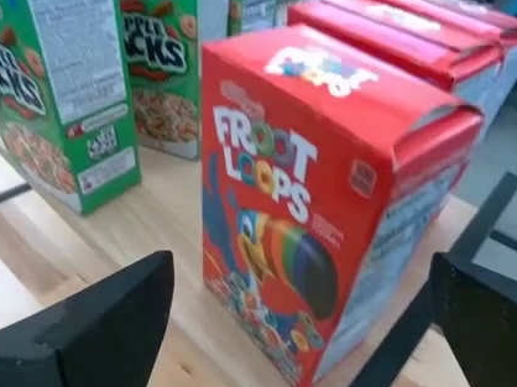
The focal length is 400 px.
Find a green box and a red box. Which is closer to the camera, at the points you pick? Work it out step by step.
Green box: pixel (172, 6), depth ~ 21.0 cm
Red box: pixel (450, 57), depth ~ 12.9 cm
Depths: 12.9 < 21.0
Closer: red box
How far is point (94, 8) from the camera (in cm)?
17.1
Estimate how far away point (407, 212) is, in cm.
10.7
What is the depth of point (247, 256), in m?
0.150
